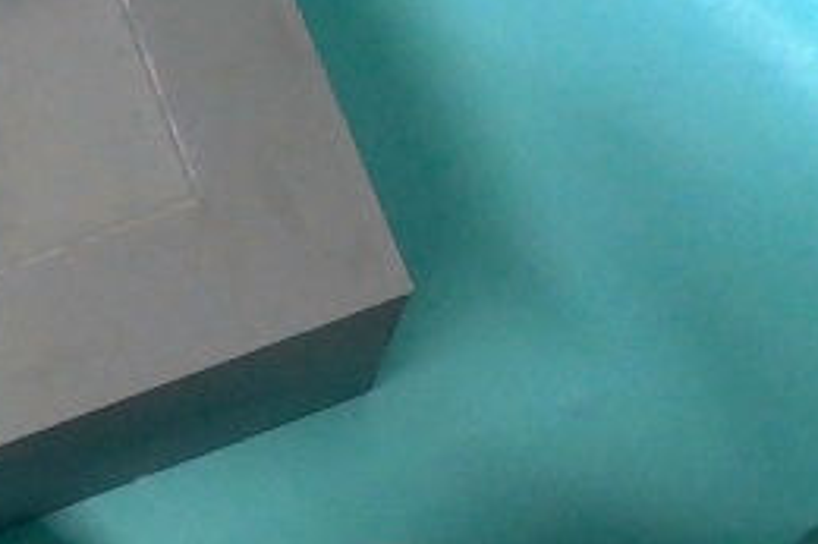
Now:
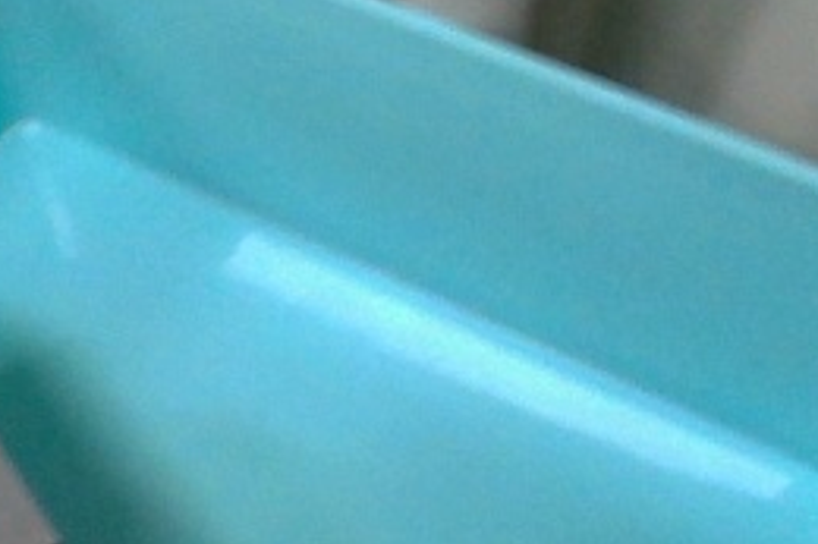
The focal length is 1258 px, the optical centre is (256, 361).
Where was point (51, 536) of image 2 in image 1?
[402, 281]
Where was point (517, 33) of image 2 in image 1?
out of view
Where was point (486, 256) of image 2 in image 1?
out of view
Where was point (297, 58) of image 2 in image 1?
out of view
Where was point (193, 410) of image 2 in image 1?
[552, 67]
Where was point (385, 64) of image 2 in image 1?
out of view
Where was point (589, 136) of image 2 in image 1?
out of view
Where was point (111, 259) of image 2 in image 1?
out of view
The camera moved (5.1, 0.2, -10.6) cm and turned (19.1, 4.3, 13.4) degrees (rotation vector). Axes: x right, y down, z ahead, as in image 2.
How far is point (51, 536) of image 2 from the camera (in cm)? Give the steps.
Match in image 1: (402, 281)
Lens distortion: small
Without the rotation = (402, 281) rotated by (-19.1, -4.3, -13.4) degrees = (337, 682)
Disparity in x = 337 - 51 = 286 px
Pixels from centre = 337 - 256 = 81 px
Depth = (focal length * move right - pixels from centre * move ahead) / disparity = (1258 * 5.1 - 81 * (-10.6)) / 286 = (6415.8 - (-858.6)) / 286 = 7274.4 / 286 = 25.4 cm
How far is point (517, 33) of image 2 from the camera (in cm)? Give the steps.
Match in image 1: out of view, so can't triangulate
Depth ~ 29.7 cm
